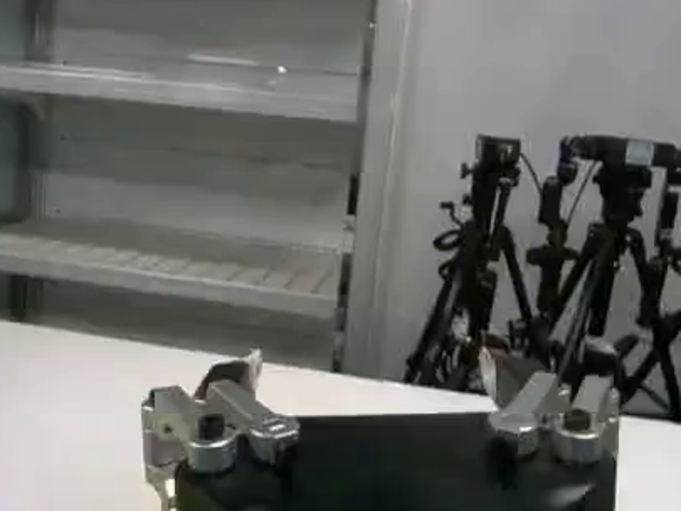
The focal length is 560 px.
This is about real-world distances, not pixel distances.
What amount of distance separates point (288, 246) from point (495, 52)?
72.5cm

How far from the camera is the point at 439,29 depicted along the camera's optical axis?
1.408 meters

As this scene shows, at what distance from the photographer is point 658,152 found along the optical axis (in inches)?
41.99

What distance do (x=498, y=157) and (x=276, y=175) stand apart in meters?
0.618

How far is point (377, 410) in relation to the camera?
52.1 centimetres

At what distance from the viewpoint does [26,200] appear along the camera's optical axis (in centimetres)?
150.5

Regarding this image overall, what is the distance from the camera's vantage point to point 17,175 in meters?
1.488

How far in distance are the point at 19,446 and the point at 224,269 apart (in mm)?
763

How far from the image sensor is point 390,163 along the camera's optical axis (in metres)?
1.456

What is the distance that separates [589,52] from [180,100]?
1.021 meters

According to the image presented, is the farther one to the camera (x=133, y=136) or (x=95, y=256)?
(x=133, y=136)

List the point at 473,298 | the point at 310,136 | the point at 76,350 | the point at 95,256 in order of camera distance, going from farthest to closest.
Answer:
the point at 310,136, the point at 95,256, the point at 473,298, the point at 76,350

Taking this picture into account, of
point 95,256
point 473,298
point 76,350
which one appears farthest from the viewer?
point 95,256

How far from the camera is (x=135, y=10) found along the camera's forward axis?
1.399 metres

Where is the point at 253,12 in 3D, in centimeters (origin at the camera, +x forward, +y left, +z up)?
(135.6, 21.2, 59.1)

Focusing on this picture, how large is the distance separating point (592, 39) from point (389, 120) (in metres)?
0.576

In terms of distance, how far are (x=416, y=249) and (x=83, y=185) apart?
0.897m

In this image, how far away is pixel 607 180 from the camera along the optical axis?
1.079 meters

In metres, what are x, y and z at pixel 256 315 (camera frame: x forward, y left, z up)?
(1.446, 0.215, -0.153)

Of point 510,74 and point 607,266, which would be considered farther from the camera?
point 510,74

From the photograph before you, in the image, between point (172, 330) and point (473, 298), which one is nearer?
point (473, 298)

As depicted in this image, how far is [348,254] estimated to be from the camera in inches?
36.25

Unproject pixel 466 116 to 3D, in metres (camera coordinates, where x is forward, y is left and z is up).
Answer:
(1.437, -0.330, 0.361)
